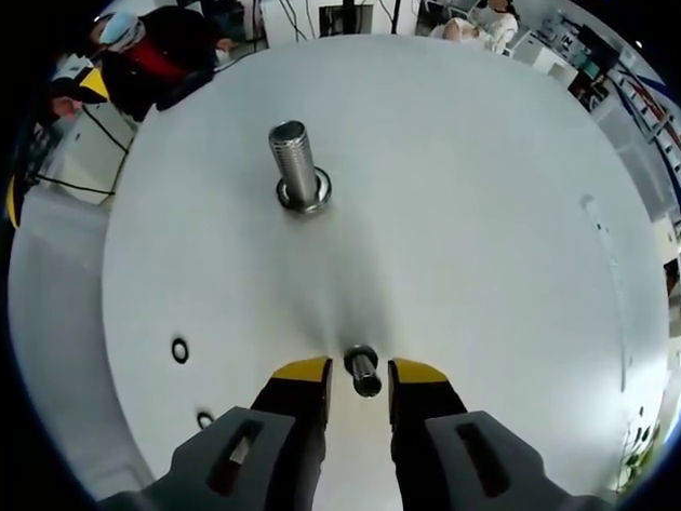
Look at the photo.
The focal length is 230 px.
[INFO] the large upright bolt at <299, 163> depth value: 107 millimeters
[INFO] point <294, 274> depth: 142 millimeters
[INFO] real distance point <491, 258> to the large upright bolt at <299, 163>: 142 millimeters
[INFO] closer to viewer point <238, 222> vs point <342, 409>: Point <342, 409>
[INFO] distance from camera to point <491, 258>: 141 millimeters
